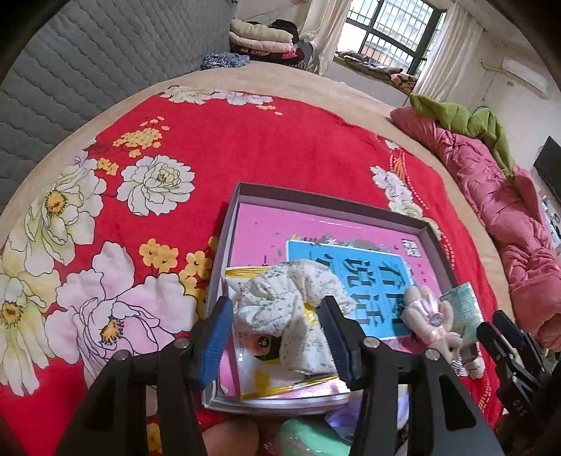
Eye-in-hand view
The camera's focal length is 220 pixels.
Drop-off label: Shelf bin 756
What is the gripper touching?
It seems to be at the crumpled white and beige patterned cloth in the box.

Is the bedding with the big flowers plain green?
No, it is red with large pale flowers.

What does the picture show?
A bed with a red floral cover holds an open box with a crumpled patterned cloth and other items inside, with black gripper jaws in front.

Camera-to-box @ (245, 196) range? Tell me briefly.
25.4 cm or so.

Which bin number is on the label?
Bin 756

